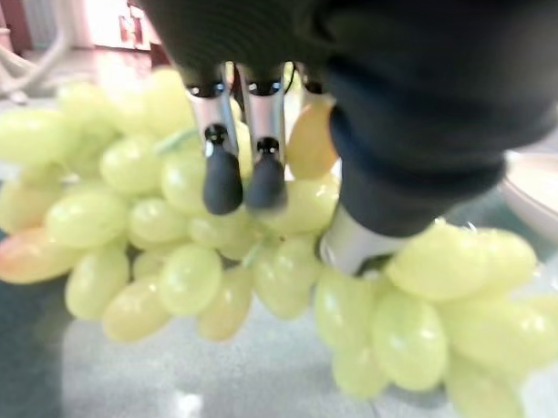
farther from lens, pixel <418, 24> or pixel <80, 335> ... pixel <80, 335>
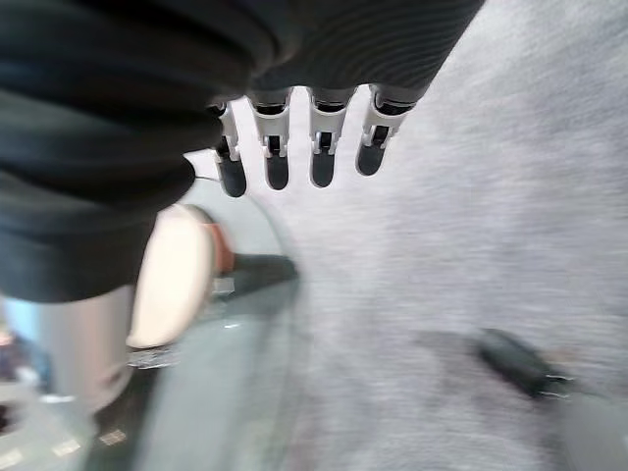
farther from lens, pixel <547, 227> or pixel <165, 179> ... pixel <547, 227>
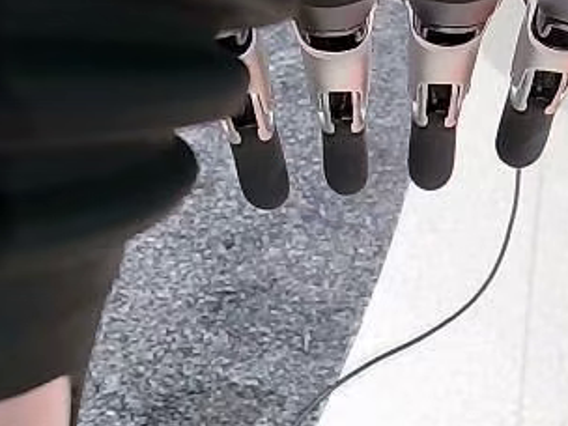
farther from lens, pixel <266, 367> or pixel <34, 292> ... pixel <266, 367>
